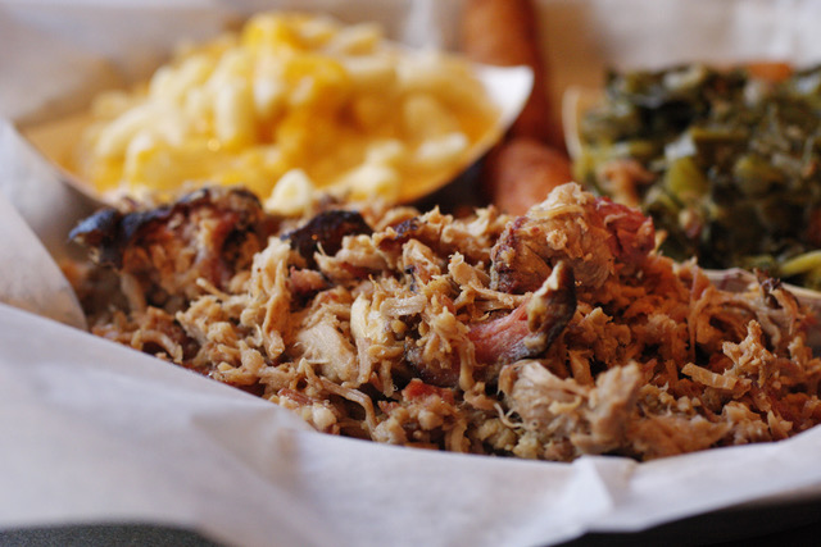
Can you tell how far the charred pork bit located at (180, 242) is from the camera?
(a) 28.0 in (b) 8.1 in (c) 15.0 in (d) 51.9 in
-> (b) 8.1 in
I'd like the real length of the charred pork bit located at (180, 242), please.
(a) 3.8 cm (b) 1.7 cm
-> (a) 3.8 cm
